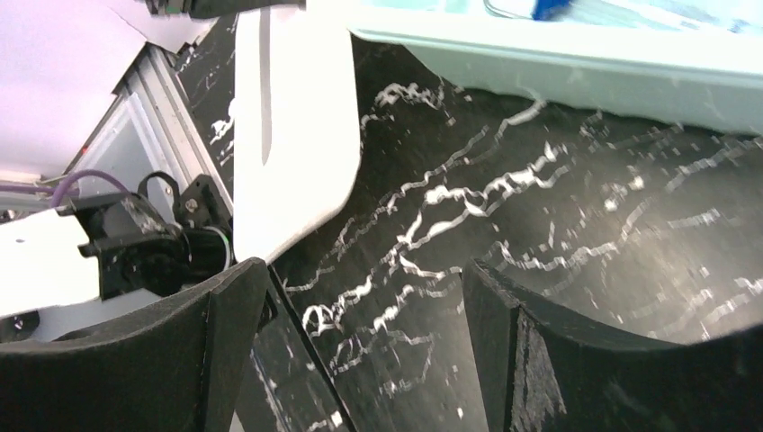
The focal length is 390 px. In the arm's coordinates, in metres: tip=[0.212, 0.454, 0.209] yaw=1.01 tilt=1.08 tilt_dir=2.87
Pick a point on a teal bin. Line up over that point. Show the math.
Teal bin: at (690, 89)
Going straight down, the gripper lands at: (478, 269)
Gap right in the image ≈ 0.130 m
Gap up in the image ≈ 0.086 m
Image right, in the arm's axes = (cos(yaw), sin(yaw)) = (cos(1.01), sin(1.01)) = (0.532, 0.847)
Image up, in the arm's axes = (-sin(yaw), cos(yaw)) = (-0.847, 0.532)
Move = gap right × image right + gap up × image up = 0.130 × (0.532, 0.847) + 0.086 × (-0.847, 0.532) = (-0.004, 0.156) m
Target = tip + move = (0.212, 0.454) + (-0.004, 0.156) = (0.208, 0.610) m
Length of the move = √((-0.004)² + 0.156²) = 0.156 m
Lined up already (within 0.02 m)? 0.156 ≥ 0.02, so no
